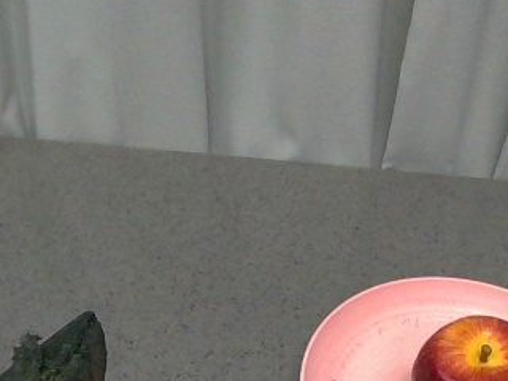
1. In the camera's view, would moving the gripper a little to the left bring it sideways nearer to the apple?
No
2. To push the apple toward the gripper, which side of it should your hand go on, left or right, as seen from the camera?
Right
